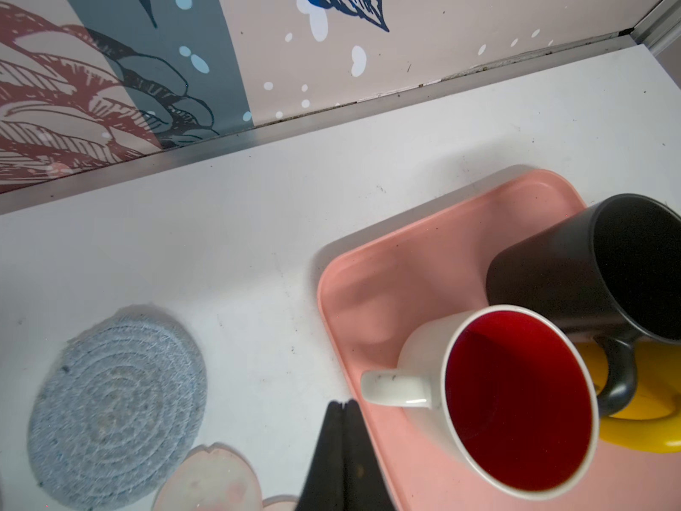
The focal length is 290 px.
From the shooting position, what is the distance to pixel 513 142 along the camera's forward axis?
0.301 metres

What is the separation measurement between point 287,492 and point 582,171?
38.6 cm

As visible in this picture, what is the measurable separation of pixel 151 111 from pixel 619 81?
52.2cm

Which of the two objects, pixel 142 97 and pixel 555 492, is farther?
pixel 142 97

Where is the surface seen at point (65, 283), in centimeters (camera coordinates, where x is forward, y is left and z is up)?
(21.2, 20.2, -1.9)

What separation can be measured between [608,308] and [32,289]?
36.9 centimetres

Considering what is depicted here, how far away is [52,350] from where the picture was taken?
0.653 feet

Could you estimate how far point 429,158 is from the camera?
0.923ft

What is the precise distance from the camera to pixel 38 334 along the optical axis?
20.1 centimetres

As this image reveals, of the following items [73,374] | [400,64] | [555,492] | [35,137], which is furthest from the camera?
[400,64]

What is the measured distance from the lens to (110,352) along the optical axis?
0.198 meters

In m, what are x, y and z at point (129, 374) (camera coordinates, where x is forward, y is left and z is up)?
(0.196, 0.143, -0.075)

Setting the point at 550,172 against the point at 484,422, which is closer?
the point at 484,422

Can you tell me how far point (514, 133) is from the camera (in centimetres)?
30.4

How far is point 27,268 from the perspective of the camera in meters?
0.211

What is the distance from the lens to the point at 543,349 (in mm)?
170

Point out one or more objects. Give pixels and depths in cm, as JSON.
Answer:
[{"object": "grey-blue woven coaster", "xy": [115, 411], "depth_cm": 19.0}]

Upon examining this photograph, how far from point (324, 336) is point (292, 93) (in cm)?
21.7
